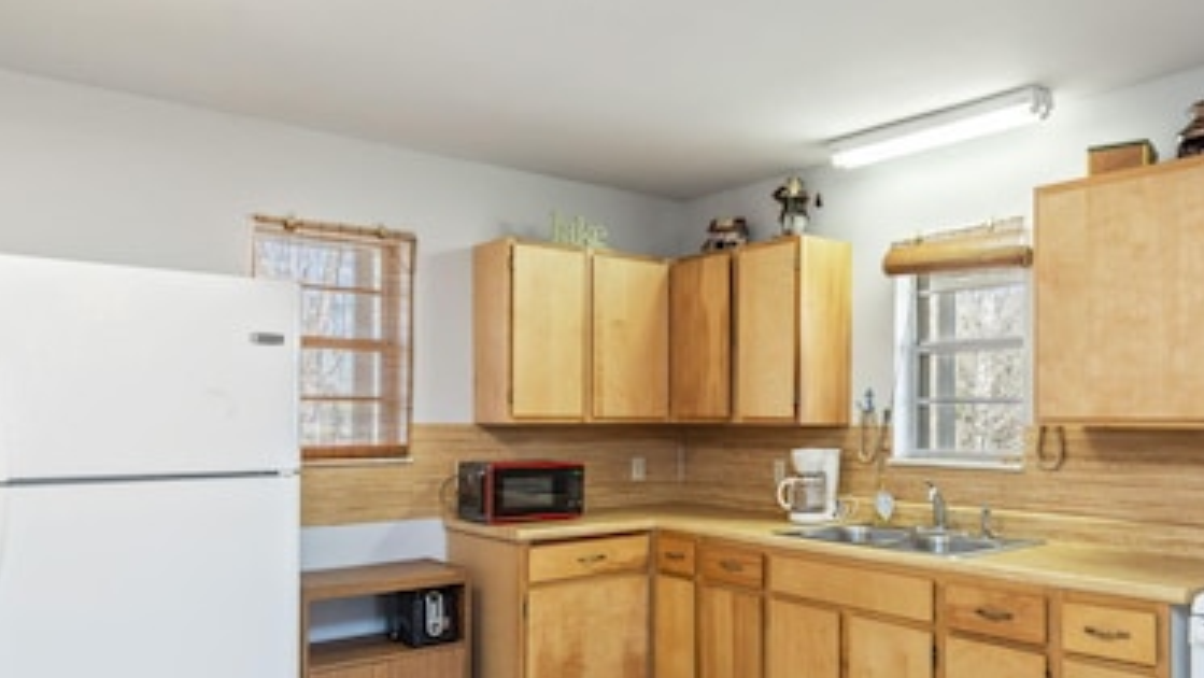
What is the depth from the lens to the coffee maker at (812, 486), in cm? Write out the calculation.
Edge pixels: (808, 447), (808, 525)
Real size across the line of sight ≈ 33.5 cm
Size in pixels = 525 - 447 = 78 px
Focal length ≈ 980 px
Depth = focal length * real size / size in pixels = 980 * 33.5 / 78 = 420.9 cm
